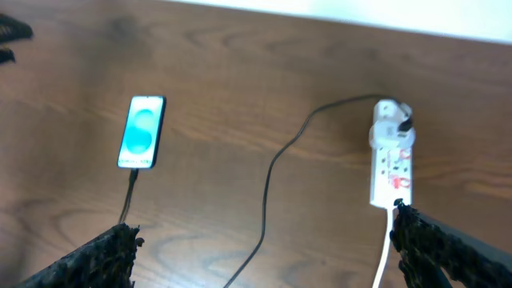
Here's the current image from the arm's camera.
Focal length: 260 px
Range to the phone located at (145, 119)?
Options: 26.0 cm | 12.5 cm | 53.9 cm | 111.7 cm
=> 53.9 cm
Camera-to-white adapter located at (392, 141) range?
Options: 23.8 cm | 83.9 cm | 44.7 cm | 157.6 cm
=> 44.7 cm
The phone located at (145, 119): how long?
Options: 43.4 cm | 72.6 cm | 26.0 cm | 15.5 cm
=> 15.5 cm
